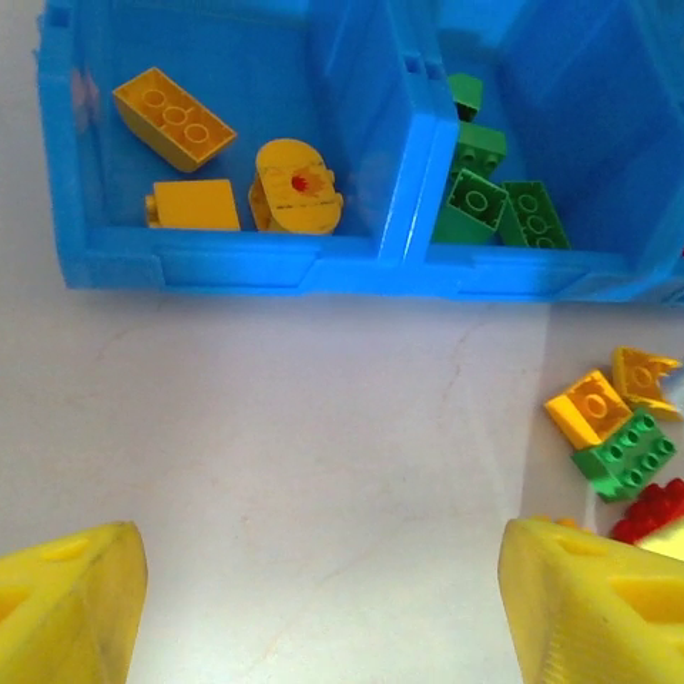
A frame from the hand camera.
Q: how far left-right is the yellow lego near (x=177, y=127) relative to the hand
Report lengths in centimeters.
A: Looks like 7.7 cm to the left.
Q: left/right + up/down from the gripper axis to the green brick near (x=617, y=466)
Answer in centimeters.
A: Move 16.0 cm to the right and 11.7 cm down.
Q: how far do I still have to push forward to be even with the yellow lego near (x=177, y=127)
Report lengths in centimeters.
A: Approximately 25.5 cm.
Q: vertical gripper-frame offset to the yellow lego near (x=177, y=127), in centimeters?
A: Looks like 4.5 cm up.
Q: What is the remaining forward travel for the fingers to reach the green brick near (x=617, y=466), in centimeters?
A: 17.1 cm more.
